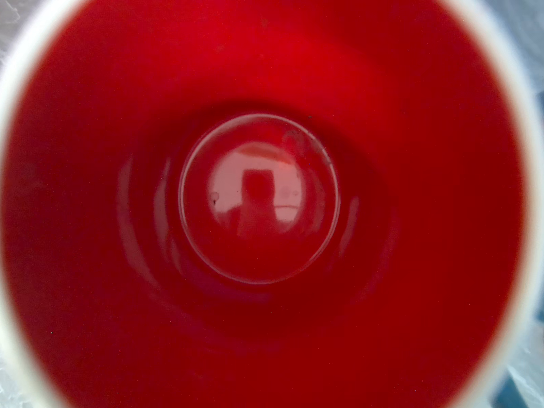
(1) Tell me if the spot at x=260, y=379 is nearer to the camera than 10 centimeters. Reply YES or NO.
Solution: YES.
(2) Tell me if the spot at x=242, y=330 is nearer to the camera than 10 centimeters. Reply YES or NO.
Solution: YES.
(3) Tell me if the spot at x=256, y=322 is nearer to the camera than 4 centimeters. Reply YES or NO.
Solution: NO.
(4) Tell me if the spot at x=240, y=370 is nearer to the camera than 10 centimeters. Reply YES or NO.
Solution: YES.
